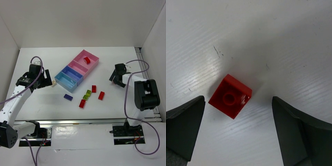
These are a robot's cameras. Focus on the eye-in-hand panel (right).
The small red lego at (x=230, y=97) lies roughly 11 mm from the fingertips.
